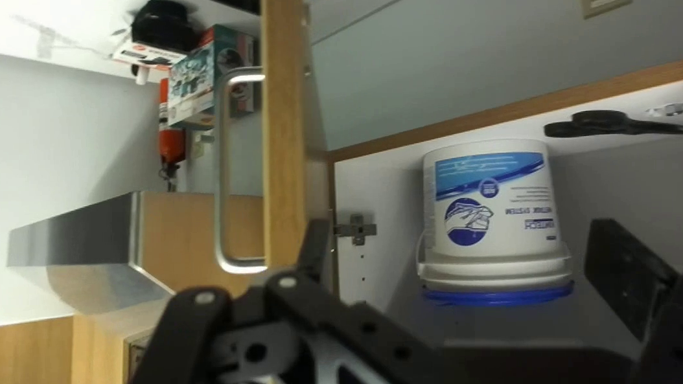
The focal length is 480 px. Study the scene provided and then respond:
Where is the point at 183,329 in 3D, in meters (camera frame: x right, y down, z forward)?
(-0.032, 0.028, 0.100)

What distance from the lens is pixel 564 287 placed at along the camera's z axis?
526 millimetres

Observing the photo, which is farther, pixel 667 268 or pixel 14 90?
pixel 14 90

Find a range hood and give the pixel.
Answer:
(96, 241)

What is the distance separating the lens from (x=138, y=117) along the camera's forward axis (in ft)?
5.825

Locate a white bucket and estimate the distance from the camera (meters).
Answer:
(490, 208), 0.546 meters

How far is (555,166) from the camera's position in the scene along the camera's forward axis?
2.339 ft

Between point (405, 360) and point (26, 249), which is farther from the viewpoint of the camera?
point (26, 249)

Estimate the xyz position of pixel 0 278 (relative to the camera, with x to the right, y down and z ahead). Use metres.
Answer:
(-1.035, 0.263, 1.509)

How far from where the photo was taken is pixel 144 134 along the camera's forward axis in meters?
1.787

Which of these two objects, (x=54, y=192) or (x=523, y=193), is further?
(x=54, y=192)

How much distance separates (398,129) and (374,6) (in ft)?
0.997

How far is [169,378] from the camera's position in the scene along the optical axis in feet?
0.287

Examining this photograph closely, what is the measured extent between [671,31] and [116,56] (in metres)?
1.440

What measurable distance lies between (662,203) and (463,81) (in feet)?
1.359

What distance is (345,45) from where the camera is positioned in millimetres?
1156

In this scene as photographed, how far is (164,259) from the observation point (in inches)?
20.65

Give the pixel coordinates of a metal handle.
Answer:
(223, 169)

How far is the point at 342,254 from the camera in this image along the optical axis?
0.672 metres

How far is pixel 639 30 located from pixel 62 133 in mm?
1672
